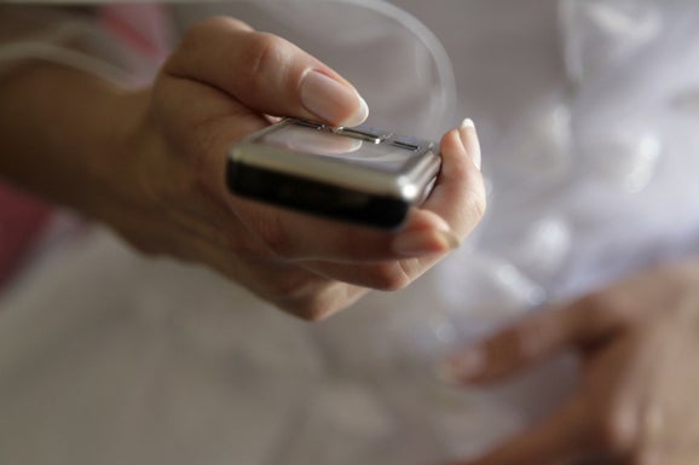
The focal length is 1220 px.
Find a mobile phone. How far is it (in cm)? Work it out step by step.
Location: (335, 172)
Endpoints: (229, 162), (434, 179)
Size in pixels = sqrt((434 - 229)^2 + (179 - 162)^2) = 206 px
Physical size: about 4.9 cm
Distance from the camera = focal length * physical size / size in pixels = 1220 * 4.9 / 206 = 29.0 cm
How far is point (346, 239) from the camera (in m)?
0.304
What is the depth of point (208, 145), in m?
0.353
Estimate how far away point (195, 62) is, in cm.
37.0
